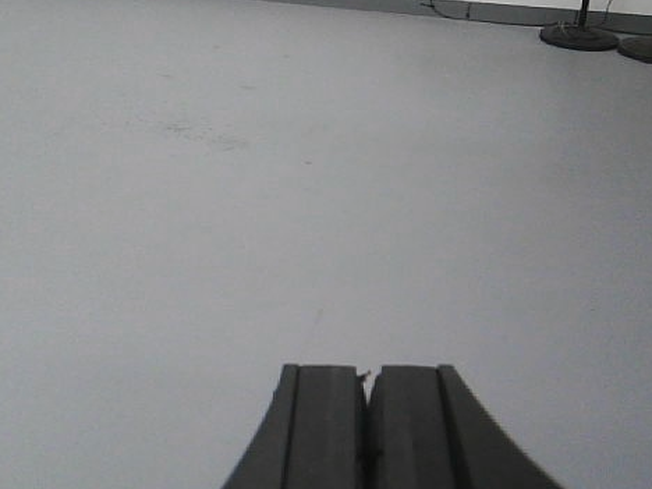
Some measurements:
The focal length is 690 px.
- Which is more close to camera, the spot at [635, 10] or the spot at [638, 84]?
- the spot at [638, 84]
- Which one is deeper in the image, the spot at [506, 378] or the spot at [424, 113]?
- the spot at [424, 113]
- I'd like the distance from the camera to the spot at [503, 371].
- about 1.40 metres
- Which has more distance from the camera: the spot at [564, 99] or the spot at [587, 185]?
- the spot at [564, 99]
